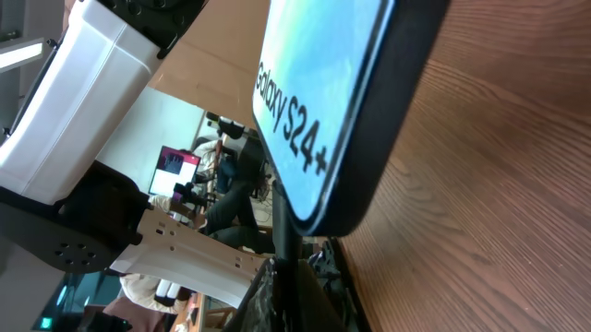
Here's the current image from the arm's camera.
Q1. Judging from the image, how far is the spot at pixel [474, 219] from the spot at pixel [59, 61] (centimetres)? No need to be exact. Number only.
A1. 42

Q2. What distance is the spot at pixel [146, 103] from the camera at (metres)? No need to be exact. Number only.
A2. 3.39

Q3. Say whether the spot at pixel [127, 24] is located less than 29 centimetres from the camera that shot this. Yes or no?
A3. Yes.

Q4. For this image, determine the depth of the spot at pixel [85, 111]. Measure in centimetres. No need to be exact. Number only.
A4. 22

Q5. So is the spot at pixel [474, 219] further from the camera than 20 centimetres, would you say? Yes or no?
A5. Yes.

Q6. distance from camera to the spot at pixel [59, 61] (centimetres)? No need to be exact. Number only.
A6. 20

